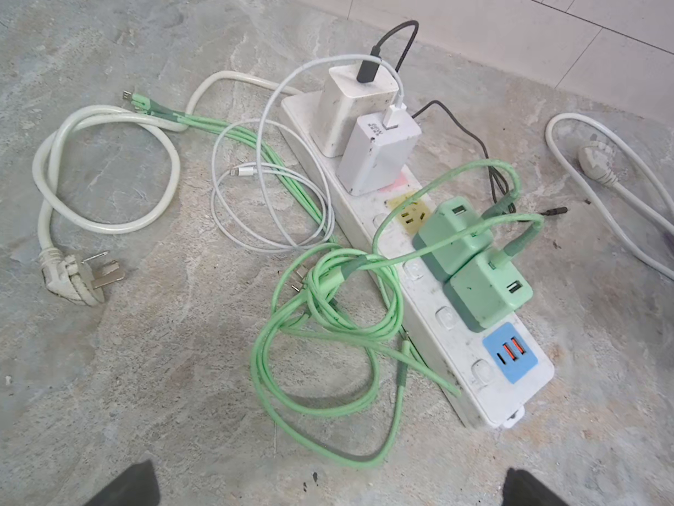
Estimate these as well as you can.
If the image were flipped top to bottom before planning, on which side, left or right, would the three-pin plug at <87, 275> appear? Left
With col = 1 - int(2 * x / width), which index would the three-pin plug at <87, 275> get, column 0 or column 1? Column 1
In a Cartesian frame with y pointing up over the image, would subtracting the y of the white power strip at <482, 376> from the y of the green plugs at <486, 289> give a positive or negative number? Positive
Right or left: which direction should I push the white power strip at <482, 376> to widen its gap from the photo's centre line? Right
